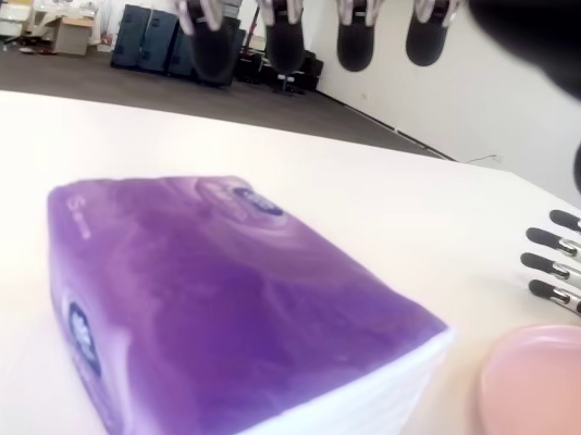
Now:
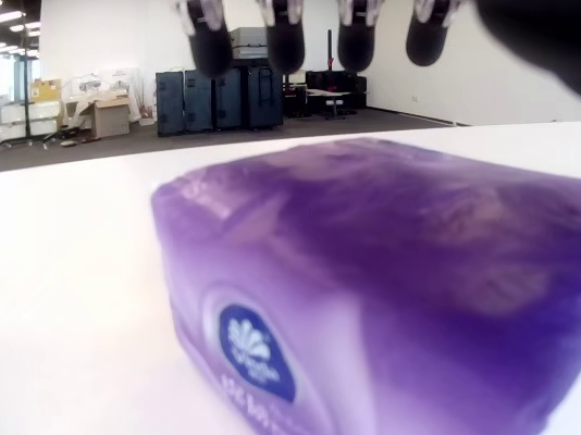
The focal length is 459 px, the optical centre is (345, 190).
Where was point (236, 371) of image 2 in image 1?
[76, 344]
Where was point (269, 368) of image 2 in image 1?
[90, 351]
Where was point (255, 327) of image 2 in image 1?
[84, 323]
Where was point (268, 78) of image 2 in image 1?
[229, 38]
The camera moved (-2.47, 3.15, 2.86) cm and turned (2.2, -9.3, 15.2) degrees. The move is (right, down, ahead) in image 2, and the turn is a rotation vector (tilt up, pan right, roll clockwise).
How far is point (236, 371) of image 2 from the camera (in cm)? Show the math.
Same point in image 1: (76, 344)
Lens distortion: too large to triangulate
Depth ≈ 9.9 cm
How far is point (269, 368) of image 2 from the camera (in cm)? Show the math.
Same point in image 1: (90, 351)
Lens distortion: too large to triangulate
Depth ≈ 8.5 cm
